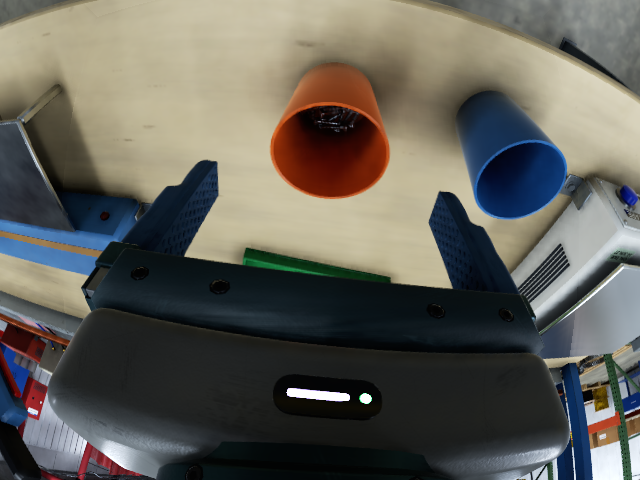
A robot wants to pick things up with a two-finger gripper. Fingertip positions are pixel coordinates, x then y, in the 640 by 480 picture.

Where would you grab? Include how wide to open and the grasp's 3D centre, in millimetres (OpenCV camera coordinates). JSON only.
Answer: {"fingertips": [[460, 184], [556, 129]], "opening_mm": 90, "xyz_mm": [142, -62, 215]}

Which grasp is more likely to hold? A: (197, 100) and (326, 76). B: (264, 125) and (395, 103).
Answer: B

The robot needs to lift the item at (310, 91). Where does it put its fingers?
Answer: [[278, 96], [390, 107]]

